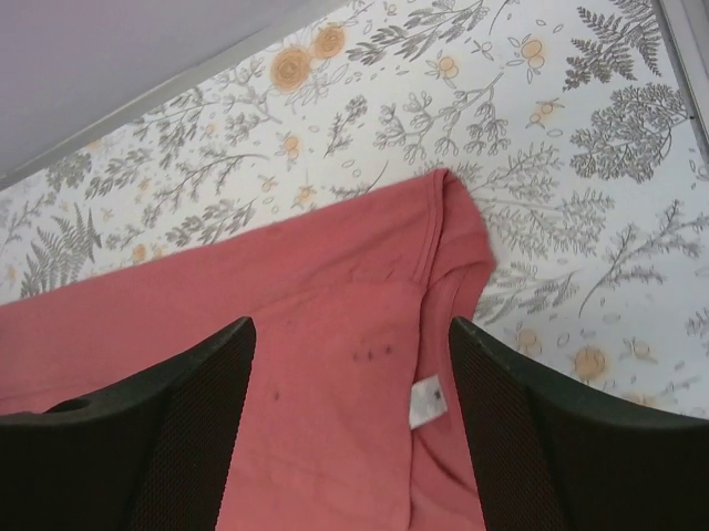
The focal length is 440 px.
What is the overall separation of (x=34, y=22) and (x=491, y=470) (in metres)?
0.451

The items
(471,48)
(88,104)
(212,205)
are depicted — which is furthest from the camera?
(88,104)

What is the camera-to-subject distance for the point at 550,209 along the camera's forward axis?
0.281 m

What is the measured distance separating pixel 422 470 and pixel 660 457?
0.279 metres

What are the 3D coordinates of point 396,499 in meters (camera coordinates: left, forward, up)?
(-0.029, 0.306, -0.162)

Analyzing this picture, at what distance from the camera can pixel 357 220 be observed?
334 millimetres

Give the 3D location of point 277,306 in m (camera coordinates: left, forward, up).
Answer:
(0.063, 0.357, -0.030)

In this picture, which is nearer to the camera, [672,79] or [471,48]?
[672,79]

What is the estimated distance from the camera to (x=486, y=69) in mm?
302

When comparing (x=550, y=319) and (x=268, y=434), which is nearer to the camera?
(x=550, y=319)

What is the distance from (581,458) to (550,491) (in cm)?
1.4

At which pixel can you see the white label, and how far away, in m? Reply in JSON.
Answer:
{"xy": [424, 401], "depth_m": 0.296}

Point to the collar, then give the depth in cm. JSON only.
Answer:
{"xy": [449, 210], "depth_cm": 30.3}

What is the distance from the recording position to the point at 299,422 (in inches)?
13.57

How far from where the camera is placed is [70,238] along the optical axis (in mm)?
484

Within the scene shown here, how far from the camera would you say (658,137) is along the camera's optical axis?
258mm

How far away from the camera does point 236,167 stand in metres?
0.390

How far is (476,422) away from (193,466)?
0.072 meters

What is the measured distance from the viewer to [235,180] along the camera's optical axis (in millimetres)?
389
